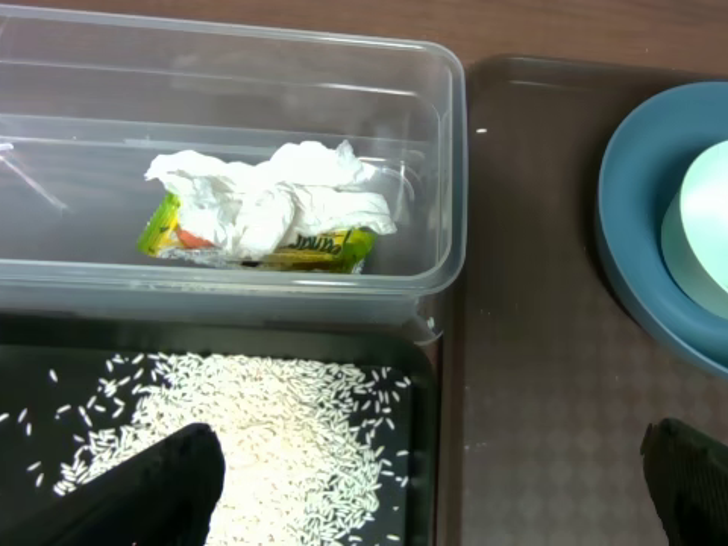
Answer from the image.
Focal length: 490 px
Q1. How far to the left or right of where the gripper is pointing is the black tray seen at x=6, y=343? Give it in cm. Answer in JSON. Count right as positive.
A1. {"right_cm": -23.6}

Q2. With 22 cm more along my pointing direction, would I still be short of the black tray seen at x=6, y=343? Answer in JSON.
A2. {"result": false}

